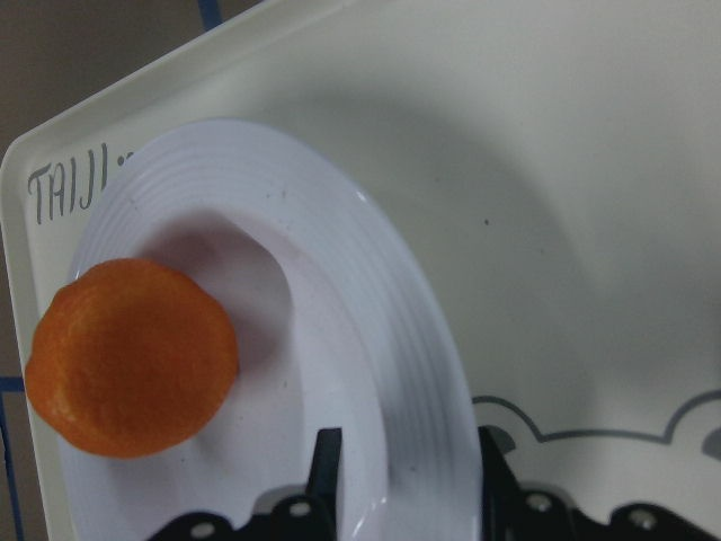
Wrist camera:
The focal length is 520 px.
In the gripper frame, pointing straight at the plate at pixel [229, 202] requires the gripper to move up.
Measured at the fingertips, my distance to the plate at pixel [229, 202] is 9.8cm.
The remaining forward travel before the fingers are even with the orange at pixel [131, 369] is 0.9cm.
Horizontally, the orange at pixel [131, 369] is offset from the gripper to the left.
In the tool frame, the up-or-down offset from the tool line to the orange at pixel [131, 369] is 2.7cm up.
